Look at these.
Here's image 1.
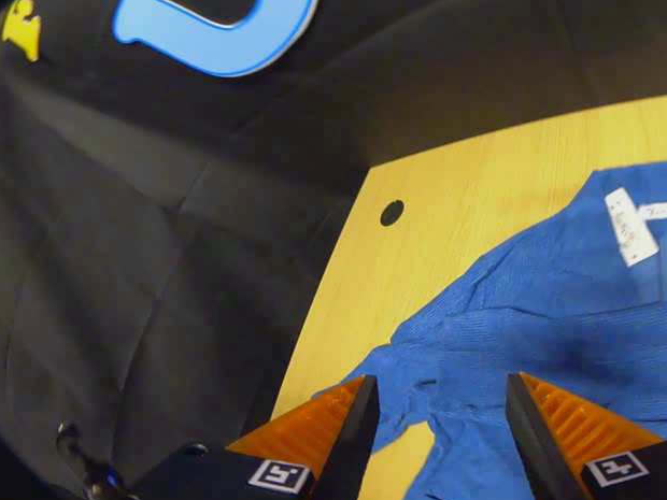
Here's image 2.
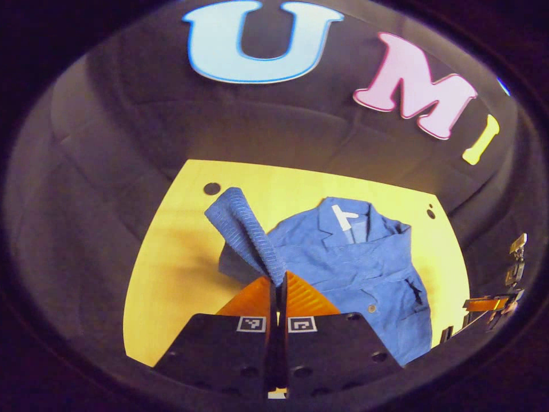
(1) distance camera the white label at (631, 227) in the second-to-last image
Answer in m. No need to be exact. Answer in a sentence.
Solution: Seen from the camera, the white label at (631, 227) in the second-to-last image lies at a depth of 0.23 m.
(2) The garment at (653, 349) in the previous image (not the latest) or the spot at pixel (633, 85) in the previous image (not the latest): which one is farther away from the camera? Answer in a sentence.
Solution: Comparing the garment at (653, 349) in the previous image (not the latest) with the spot at pixel (633, 85) in the previous image (not the latest), the object at greater depth is the spot at pixel (633, 85) in the previous image (not the latest).
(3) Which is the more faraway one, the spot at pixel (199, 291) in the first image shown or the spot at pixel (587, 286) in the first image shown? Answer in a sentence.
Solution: Of the two, the spot at pixel (199, 291) in the first image shown and the spot at pixel (587, 286) in the first image shown, the farther is the spot at pixel (199, 291) in the first image shown.
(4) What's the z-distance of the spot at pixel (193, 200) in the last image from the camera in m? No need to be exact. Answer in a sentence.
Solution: The depth of the spot at pixel (193, 200) in the last image is 0.49 m.
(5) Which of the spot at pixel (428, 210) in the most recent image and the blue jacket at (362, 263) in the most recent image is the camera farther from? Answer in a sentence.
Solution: Comparing how far the spot at pixel (428, 210) in the most recent image and the blue jacket at (362, 263) in the most recent image are from the camera, the farther is the spot at pixel (428, 210) in the most recent image.
